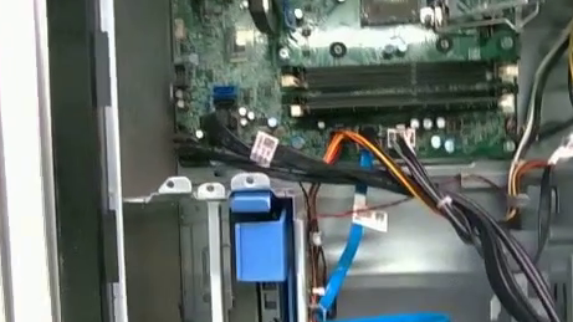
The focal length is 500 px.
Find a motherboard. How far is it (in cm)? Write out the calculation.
Position in the image: (364, 15)
Opposite edges: (173, 29), (517, 29)
Size in pixels = 517 - 173 = 344 px
Physical size ≈ 24.4 cm
Distance = focal length × physical size / size in pixels = 500 × 24.4 / 344 = 35.5 cm
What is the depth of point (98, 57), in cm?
21.0
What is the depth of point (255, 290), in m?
0.224
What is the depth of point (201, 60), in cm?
35.9
